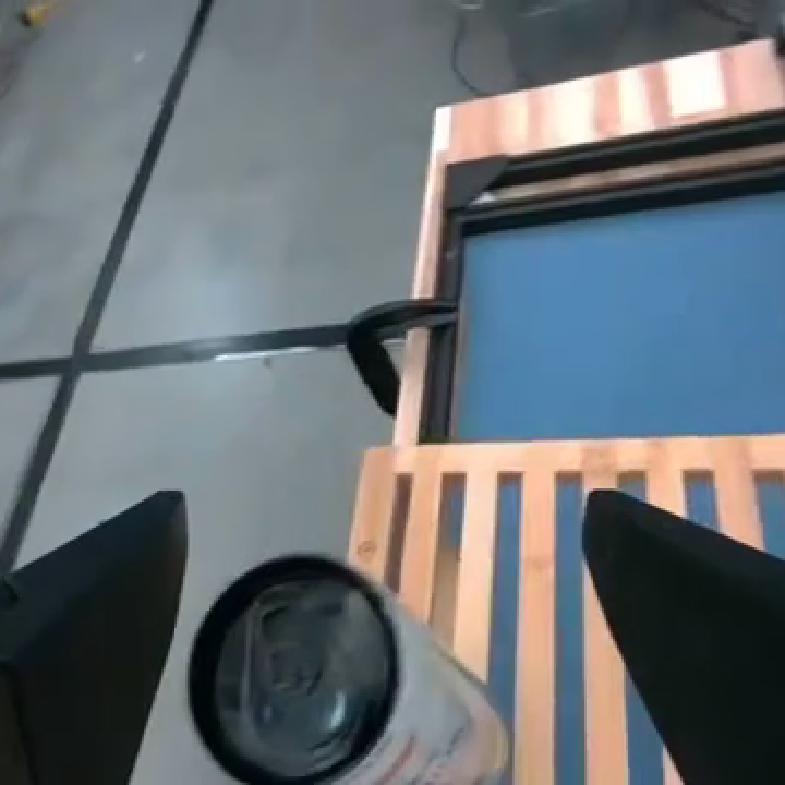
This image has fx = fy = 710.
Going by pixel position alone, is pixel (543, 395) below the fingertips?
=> No.
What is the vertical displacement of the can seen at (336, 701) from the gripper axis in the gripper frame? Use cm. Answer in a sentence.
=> For the arm to point straight at the can seen at (336, 701), its up/down shift in the gripper's own frame is 6.2 centimetres down.
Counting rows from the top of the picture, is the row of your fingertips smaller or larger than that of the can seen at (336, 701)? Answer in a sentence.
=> The row number is smaller for the fingertips.
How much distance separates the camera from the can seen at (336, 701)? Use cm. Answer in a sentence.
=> Measured from the camera, the can seen at (336, 701) is 15.8 centimetres away.
